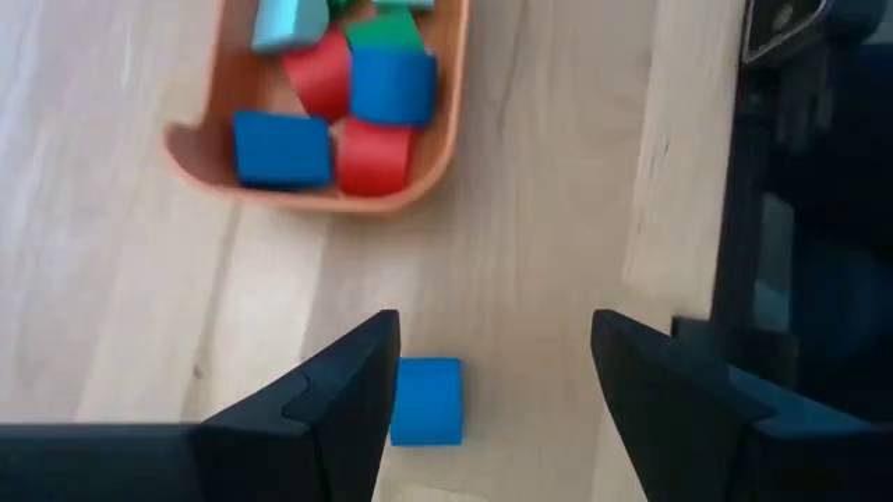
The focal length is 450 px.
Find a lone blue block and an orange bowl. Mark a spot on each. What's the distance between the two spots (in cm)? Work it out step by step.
Lone blue block: at (426, 399), depth ≈ 19.0 cm
Orange bowl: at (420, 188), depth ≈ 16.3 cm
Offset in the image plane ≈ 8.5 cm
Depth offset = 19.0 - 16.3 = 2.7 cm
Straight-line distance = √(offset in the image plane² + depth offset²) = √(8.5² + 2.7²) = 8.9 cm
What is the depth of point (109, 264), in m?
0.209
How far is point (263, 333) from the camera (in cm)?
20.9
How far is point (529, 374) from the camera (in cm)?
21.3
